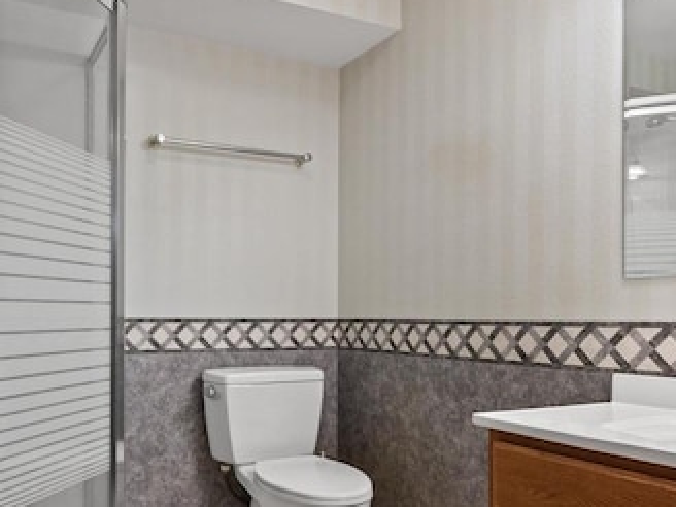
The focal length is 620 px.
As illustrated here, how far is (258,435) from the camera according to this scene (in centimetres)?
224

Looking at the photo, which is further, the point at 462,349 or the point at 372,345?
the point at 372,345

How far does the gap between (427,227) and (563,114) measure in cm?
62

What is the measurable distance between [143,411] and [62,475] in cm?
71

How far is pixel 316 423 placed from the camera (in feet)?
7.83

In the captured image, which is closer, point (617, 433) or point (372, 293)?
point (617, 433)

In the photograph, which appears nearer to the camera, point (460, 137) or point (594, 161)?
point (594, 161)

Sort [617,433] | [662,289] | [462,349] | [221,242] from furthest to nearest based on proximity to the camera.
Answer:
[221,242]
[462,349]
[662,289]
[617,433]

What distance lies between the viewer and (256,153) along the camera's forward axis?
2.59 m

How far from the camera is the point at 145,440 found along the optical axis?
2237mm

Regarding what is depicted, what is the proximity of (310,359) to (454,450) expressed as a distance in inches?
31.4

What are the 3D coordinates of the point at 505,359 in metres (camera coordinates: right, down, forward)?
(0.51, 0.34, 1.97)

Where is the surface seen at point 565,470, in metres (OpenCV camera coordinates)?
(0.43, 0.42, 1.20)

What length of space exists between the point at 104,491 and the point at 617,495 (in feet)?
4.47

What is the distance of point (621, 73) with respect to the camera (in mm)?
1781

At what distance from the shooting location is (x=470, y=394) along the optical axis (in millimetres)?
2067

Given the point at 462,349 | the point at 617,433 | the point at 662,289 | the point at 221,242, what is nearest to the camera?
the point at 617,433

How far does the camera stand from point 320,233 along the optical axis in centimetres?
279

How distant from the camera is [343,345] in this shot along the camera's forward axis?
8.98ft

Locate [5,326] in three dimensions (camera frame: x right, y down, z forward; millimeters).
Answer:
(-769, 168, 1346)

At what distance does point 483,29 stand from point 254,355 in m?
1.44

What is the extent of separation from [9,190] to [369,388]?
1604 millimetres

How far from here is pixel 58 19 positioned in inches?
66.6
